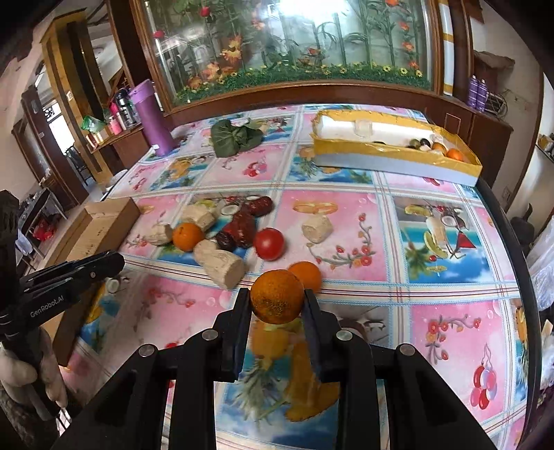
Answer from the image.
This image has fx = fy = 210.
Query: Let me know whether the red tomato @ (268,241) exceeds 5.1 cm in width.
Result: no
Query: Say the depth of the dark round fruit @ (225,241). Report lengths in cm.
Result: 22.0 cm
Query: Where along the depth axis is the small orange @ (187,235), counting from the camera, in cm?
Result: 22.6 cm
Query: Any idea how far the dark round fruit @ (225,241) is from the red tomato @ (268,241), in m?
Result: 0.050 m
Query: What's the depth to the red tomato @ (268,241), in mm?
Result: 200 mm
